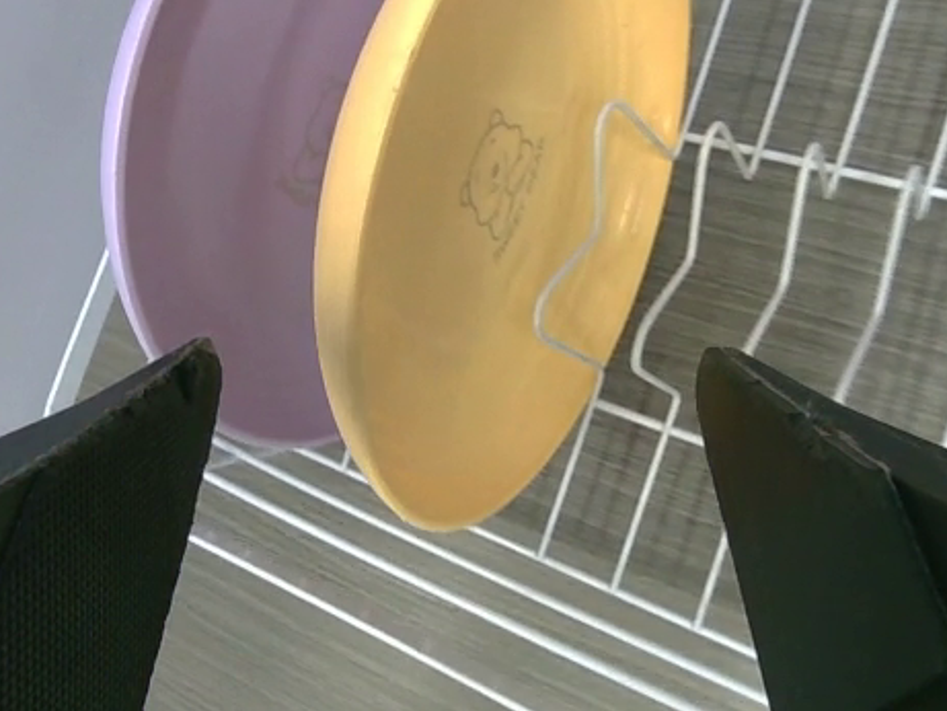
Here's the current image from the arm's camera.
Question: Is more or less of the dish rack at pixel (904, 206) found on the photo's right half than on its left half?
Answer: more

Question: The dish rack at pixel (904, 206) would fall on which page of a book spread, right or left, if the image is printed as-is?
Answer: right

